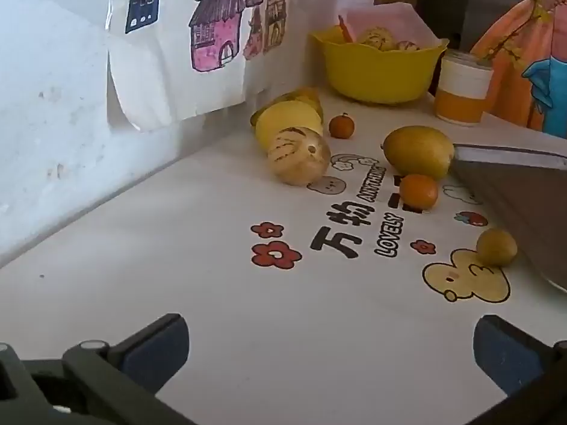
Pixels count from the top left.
If I drag the striped melon straight away from the small yellow-green fruit @ (x=496, y=247), which way does it move in the image, right or left? -> left
Would taping a card over the left half of the image leave the large yellow fruit @ (x=418, y=152) mostly uncovered? -> yes
If you had to point to where the large yellow fruit @ (x=418, y=152) isn't, would you point left or right of centre? -> left
Would moving the small orange @ (x=419, y=191) a bit to the right, as the camera sees it, bring it sideways closer to the striped melon? -> no
